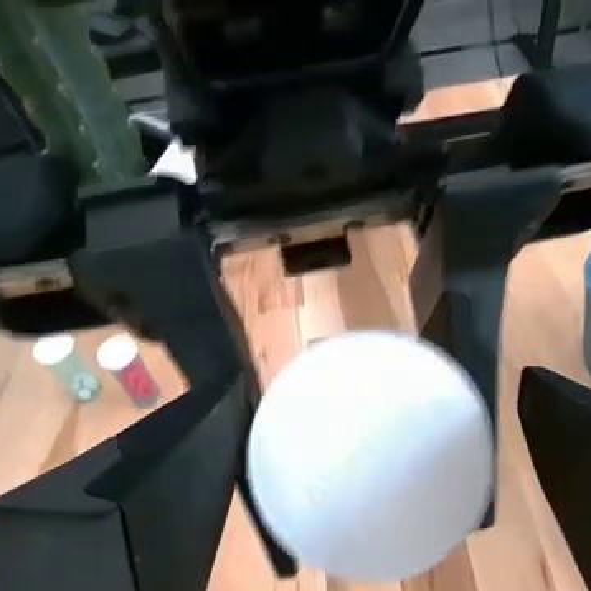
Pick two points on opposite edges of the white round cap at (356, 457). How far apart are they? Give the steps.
Physical size ≈ 4.7 cm
Edge pixels: (248, 457), (492, 457)
Apparent size = 492 - 248 = 244 px
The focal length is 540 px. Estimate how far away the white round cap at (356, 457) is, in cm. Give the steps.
Distance from the camera = focal length × physical size / apparent size = 540 × 4.7 / 244 = 10.4 cm
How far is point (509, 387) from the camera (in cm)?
39.7
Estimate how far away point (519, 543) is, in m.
0.32
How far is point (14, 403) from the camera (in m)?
0.44
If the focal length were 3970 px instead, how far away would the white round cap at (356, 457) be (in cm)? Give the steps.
Distance from the camera = focal length × physical size / apparent size = 3970 × 4.7 / 244 = 76.5 cm
